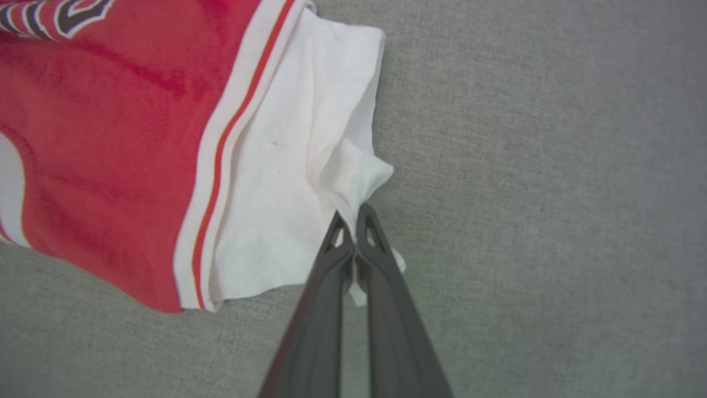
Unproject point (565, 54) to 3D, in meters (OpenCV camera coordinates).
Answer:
(0.120, -0.079, 0.146)

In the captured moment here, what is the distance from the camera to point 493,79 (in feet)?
0.464

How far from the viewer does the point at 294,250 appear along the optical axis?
5.06 inches

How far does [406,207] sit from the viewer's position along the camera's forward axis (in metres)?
0.132

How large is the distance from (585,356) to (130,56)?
0.893 ft

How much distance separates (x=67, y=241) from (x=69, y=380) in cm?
7.6

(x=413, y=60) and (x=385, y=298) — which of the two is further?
(x=413, y=60)

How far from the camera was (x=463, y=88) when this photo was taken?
5.51 inches

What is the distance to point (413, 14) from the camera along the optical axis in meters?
0.145

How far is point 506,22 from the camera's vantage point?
0.482 feet

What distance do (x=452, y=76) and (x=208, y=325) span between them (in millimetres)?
176

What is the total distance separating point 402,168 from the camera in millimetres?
134

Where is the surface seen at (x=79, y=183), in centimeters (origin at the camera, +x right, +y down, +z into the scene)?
(-13.5, -0.5, 12.8)

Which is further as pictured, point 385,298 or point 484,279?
point 484,279

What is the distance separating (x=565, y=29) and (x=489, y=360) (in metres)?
0.186

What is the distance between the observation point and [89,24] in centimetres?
12.3

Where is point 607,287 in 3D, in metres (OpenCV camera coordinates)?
(0.131, 0.048, 0.132)

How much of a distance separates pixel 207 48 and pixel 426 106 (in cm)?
11.3

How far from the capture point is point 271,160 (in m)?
0.131

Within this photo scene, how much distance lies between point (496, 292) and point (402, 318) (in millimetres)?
93

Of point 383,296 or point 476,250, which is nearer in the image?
point 383,296
